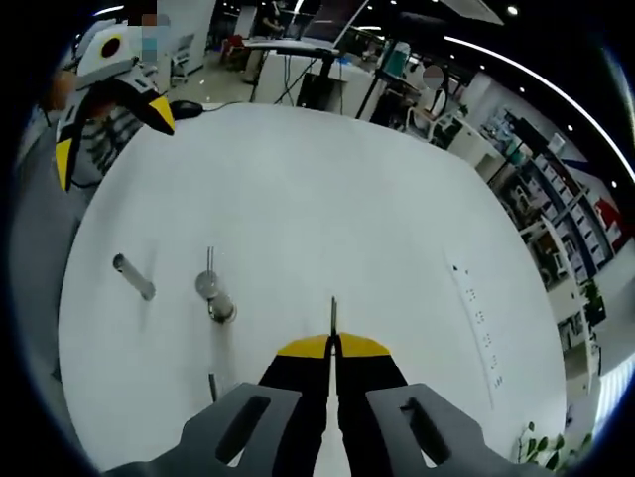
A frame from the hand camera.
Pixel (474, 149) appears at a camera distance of 233.9 centimeters.
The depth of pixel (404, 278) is 25.6 centimeters.
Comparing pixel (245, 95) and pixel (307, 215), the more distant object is pixel (245, 95).
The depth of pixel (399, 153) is 48.2 centimeters.
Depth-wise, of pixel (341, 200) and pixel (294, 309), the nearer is pixel (294, 309).
